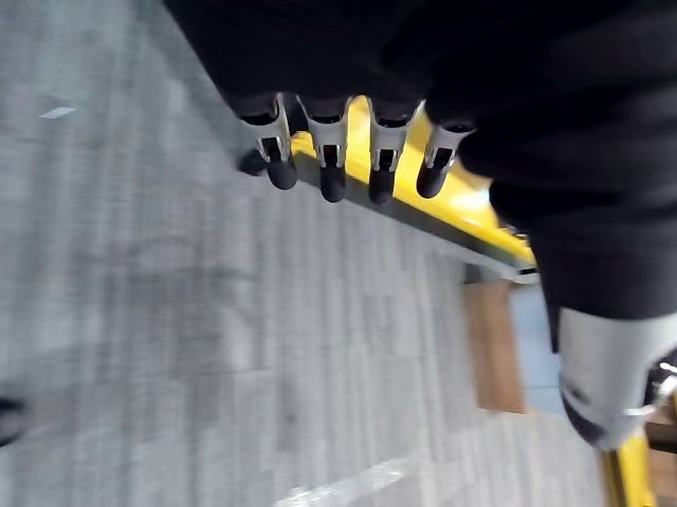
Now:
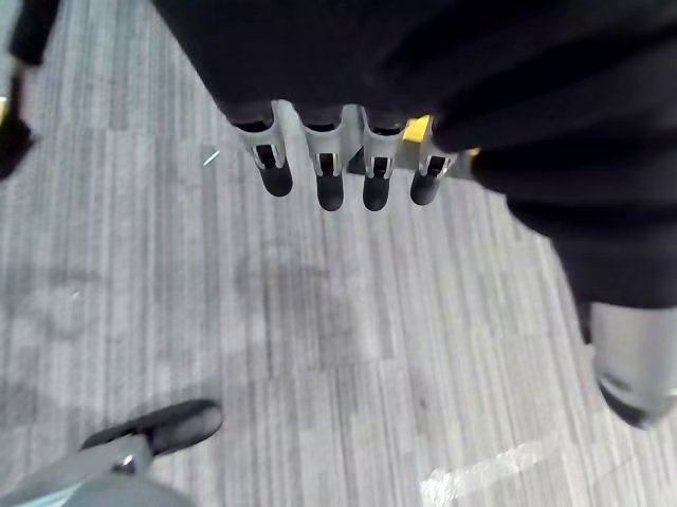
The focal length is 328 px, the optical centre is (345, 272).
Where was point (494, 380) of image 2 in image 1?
[366, 398]
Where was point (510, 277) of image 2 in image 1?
[392, 300]
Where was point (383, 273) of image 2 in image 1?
[266, 280]
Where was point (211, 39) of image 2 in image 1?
on the gripper
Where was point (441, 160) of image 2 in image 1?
moved
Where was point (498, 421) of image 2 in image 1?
[365, 440]
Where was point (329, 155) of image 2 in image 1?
moved
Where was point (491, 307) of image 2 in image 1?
[372, 327]
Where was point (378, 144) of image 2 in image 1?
moved
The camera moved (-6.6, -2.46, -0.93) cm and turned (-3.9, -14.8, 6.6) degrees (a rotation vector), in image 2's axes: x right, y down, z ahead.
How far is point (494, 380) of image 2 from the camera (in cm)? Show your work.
Same point in image 1: (366, 398)
Lens distortion: small
With the camera's turn undone = (366, 398) rotated by (3.9, 14.8, -6.6) degrees = (467, 371)
Parallax in x = 467 − 494 = -27 px
Pixels from centre = 467 − 345 = 122 px
Depth = (focal length × move right − pixels from centre × move ahead) ÷ parallax = (328 × (-6.6) − 122 × (-0.93)) ÷ (-27) = (-2164.8 − (-113.46)) ÷ (-27) = -2051.34 ÷ (-27) = 76.0 cm
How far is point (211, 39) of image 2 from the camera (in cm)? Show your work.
Same point in image 1: it moves with the camera, so can't triangulate
Depth ≈ 7.6 cm
